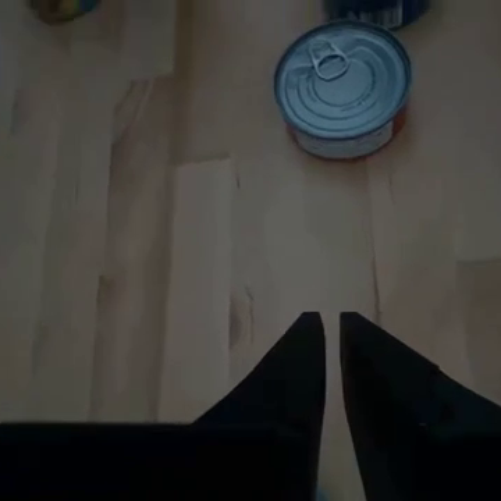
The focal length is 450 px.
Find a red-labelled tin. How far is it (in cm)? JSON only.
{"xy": [343, 85], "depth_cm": 28.0}
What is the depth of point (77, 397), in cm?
28.7
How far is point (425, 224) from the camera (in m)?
0.278
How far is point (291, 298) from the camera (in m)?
0.280
